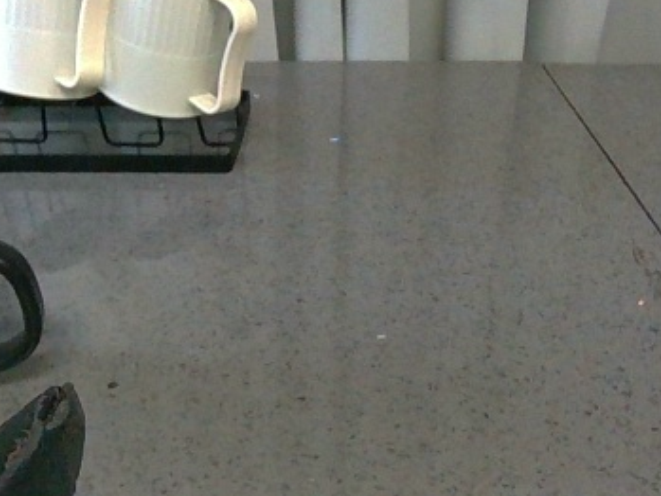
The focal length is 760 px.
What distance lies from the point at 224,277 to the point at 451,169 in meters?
0.199

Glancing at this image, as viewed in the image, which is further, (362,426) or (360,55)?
(360,55)

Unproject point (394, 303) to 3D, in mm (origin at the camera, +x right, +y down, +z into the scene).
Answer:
(32, 28, 386)

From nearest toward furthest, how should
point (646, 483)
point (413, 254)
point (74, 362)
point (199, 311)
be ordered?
point (646, 483)
point (74, 362)
point (199, 311)
point (413, 254)

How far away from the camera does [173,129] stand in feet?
1.869

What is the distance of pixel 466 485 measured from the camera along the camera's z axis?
0.939 ft

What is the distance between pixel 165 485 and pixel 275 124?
0.366 metres

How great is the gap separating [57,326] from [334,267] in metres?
0.147

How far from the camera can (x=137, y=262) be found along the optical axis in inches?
16.42

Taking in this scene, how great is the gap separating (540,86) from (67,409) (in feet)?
2.111

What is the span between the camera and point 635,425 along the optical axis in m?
0.315

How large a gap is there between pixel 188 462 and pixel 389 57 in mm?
531

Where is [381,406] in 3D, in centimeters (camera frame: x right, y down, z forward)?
(2.1, 6.7, 32.2)

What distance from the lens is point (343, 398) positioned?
0.326m

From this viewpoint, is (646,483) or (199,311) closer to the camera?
(646,483)

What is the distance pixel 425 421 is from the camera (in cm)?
31.5

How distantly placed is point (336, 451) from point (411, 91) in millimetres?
428

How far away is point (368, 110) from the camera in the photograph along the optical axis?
621 mm

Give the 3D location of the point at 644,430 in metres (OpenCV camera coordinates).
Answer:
(0.128, 0.074, 0.312)

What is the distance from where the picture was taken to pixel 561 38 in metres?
0.731

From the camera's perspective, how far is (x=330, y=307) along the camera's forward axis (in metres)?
0.382

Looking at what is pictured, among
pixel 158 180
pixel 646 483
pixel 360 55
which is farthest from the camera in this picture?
pixel 360 55

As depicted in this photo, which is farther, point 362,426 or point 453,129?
point 453,129
